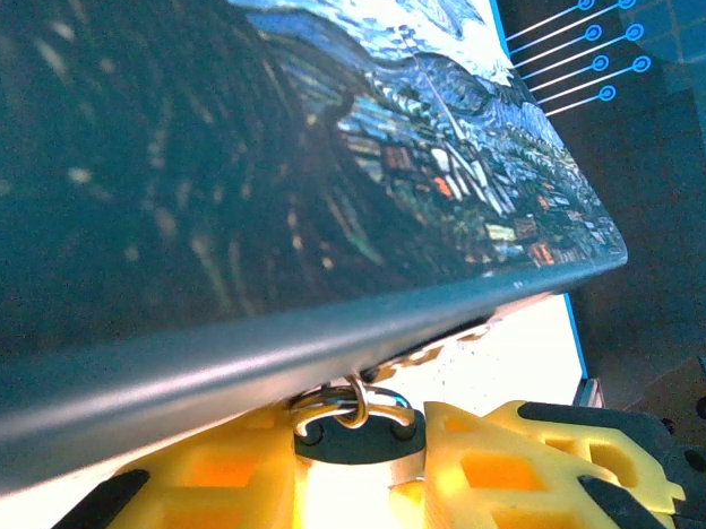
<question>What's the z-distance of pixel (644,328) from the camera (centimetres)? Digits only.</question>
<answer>56.2</answer>
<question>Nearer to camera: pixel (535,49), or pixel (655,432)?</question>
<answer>pixel (655,432)</answer>
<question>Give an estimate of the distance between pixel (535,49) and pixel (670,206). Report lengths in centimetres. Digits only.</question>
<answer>25.6</answer>
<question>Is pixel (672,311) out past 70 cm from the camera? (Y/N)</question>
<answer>N</answer>
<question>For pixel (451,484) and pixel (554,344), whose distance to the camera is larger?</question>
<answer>pixel (554,344)</answer>
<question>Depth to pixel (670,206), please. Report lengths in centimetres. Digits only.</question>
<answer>51.7</answer>
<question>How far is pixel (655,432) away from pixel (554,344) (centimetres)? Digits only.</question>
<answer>39.1</answer>
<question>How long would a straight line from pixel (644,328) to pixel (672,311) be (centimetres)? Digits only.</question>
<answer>3.9</answer>
